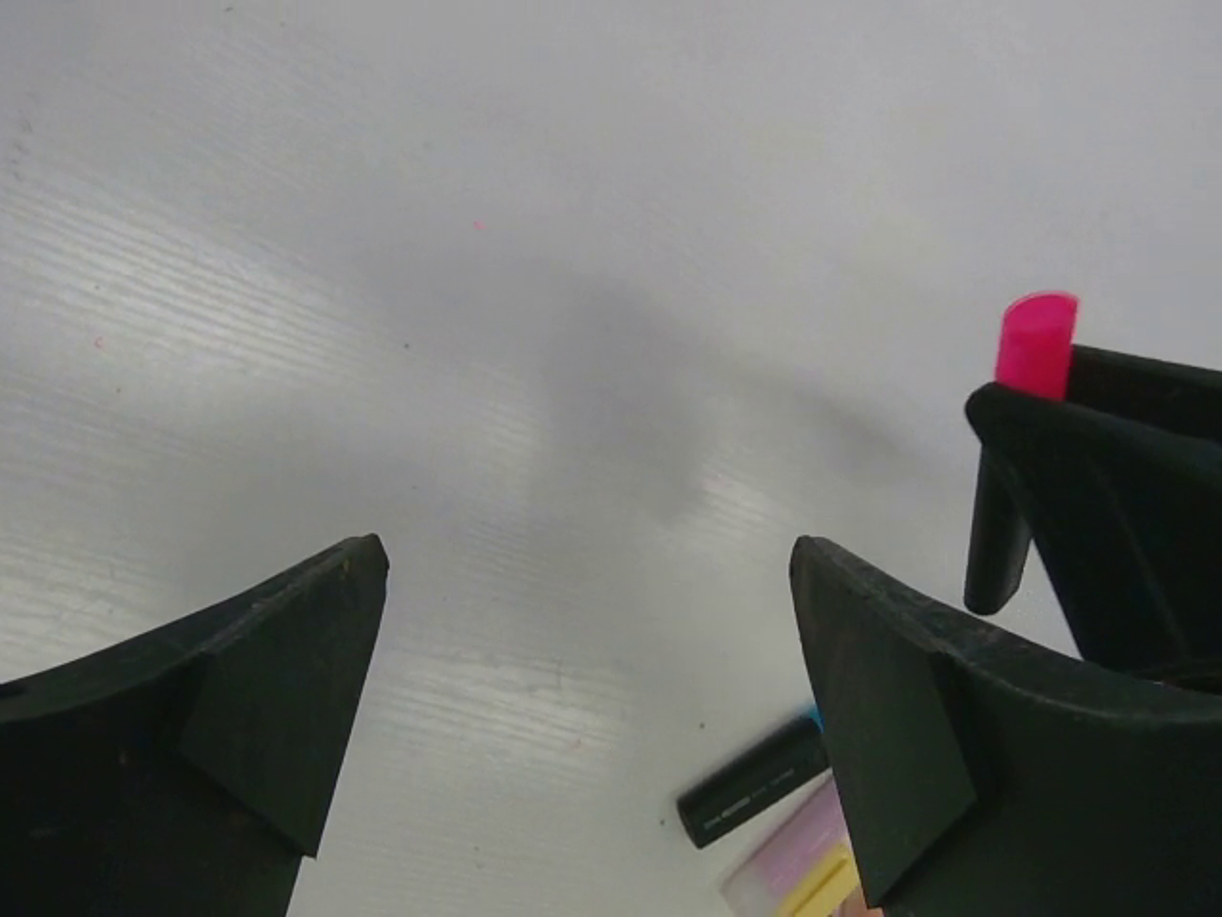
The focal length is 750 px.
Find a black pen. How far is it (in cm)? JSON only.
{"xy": [755, 780], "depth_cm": 32.7}
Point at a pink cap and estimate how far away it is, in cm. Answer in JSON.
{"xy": [1035, 344], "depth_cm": 18.9}
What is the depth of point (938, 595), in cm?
38.0
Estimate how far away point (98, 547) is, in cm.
22.6
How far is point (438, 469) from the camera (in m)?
0.267
